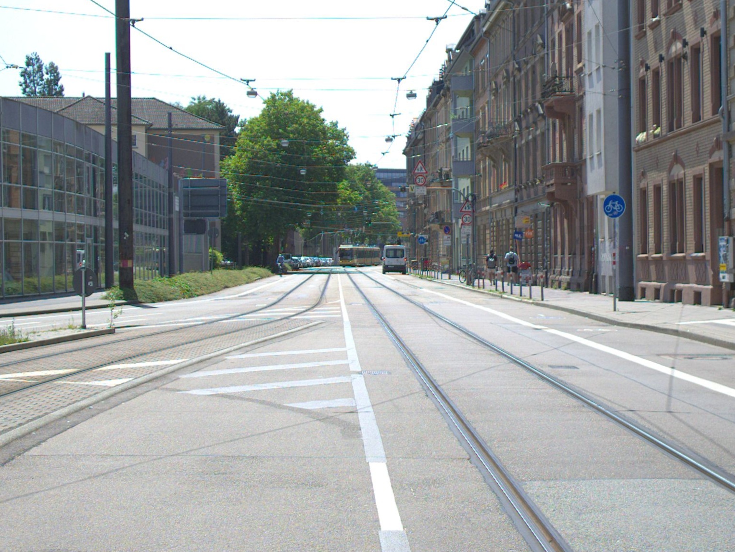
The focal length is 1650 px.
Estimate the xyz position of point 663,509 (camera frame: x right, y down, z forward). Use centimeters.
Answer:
(177, 139, 987)

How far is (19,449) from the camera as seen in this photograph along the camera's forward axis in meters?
12.8

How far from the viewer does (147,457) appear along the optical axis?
1231 cm

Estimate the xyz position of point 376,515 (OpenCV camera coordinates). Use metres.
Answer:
(0.05, 1.41, 9.77)

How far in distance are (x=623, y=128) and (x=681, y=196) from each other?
718 centimetres

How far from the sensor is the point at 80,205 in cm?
6596

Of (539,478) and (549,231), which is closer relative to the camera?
(539,478)

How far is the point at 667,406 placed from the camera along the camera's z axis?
1637 cm

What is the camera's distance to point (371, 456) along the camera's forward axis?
12.5 meters

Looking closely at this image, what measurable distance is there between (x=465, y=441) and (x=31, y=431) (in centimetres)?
361

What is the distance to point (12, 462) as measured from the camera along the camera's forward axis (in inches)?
472

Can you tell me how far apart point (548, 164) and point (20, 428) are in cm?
6369

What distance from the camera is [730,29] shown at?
39.4 meters

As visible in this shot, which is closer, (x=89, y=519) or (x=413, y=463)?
(x=89, y=519)

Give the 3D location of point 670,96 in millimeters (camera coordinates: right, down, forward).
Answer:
(8755, -5147, 47484)

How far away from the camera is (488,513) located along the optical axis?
9.84 m

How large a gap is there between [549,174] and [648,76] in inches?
1022

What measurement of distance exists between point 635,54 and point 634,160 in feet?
10.00

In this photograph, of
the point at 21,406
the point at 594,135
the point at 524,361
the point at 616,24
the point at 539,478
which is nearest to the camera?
the point at 539,478

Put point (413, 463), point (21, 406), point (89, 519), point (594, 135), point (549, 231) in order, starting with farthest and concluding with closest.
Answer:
point (549, 231) → point (594, 135) → point (21, 406) → point (413, 463) → point (89, 519)

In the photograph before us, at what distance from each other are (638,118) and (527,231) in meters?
30.4

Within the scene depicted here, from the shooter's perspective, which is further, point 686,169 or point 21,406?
point 686,169

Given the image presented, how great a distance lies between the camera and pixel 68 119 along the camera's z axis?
2520 inches
